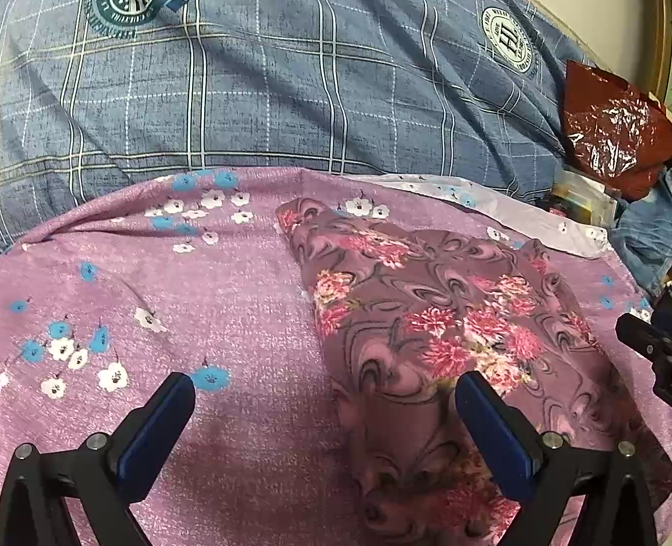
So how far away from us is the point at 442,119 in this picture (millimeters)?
348 mm.
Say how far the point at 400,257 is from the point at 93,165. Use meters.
0.319 m.
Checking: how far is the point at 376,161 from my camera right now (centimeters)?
34.2 cm.
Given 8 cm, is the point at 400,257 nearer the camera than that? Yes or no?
No.
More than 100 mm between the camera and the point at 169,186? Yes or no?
Yes.
